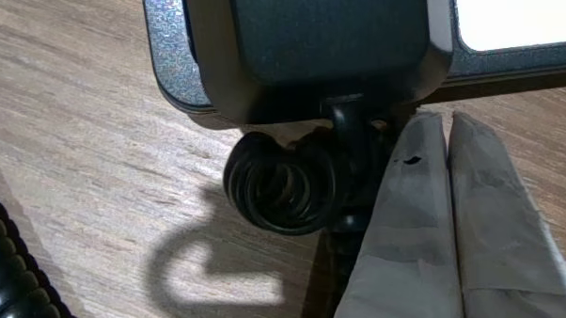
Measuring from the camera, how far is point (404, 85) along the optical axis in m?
0.106

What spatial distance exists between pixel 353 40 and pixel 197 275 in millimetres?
94

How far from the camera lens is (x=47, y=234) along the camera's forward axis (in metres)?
0.172

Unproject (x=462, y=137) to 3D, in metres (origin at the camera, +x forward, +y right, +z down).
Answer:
(0.110, 0.033, -0.004)

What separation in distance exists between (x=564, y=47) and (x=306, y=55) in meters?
0.074

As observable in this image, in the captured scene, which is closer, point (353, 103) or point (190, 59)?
point (353, 103)

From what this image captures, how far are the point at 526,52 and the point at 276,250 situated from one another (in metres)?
0.084

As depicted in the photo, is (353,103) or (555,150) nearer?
(353,103)

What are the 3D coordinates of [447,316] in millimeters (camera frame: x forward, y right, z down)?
(76, 21, 20)

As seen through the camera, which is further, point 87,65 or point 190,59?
point 87,65

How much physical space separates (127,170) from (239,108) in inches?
2.69

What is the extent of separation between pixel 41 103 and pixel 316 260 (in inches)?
3.30

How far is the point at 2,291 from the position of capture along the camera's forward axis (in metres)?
0.157

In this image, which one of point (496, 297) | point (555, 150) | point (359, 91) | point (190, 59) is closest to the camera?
point (496, 297)

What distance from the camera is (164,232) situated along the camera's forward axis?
17.2 cm

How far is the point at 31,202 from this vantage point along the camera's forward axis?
17.3cm

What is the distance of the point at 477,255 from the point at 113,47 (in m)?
0.124

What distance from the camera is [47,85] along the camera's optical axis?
0.175m

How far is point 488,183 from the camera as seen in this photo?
9.7 centimetres

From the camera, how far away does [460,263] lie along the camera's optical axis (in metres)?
0.086

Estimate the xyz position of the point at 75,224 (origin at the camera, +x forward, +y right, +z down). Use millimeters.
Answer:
(172, -53, 17)

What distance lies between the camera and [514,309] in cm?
7.6

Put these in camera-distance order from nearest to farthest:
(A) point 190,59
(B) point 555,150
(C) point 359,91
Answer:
(C) point 359,91, (A) point 190,59, (B) point 555,150
